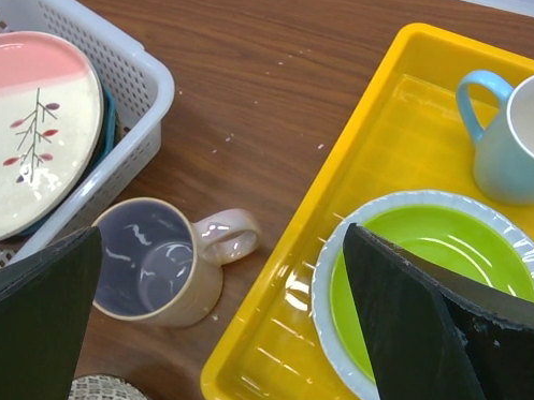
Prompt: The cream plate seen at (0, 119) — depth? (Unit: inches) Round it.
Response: About 14 inches.

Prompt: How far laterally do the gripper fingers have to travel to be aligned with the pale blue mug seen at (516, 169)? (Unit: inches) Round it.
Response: 8 inches to the right.

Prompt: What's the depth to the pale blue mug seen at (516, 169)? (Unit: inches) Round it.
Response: About 12 inches.

